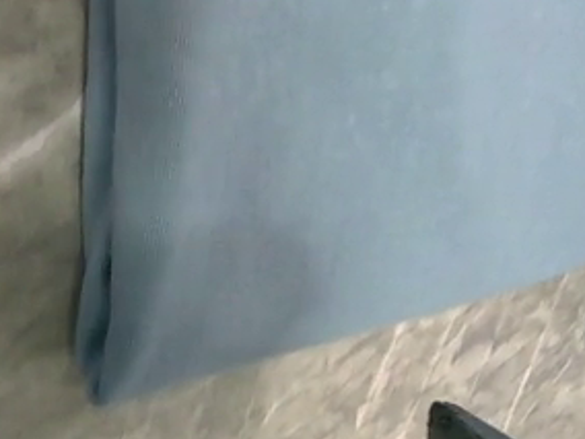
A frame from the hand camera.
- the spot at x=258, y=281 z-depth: 195 mm
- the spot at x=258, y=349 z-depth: 202 mm
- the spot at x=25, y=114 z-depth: 144 mm
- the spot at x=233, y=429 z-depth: 203 mm
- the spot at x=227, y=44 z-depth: 174 mm
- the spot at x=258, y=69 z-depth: 181 mm
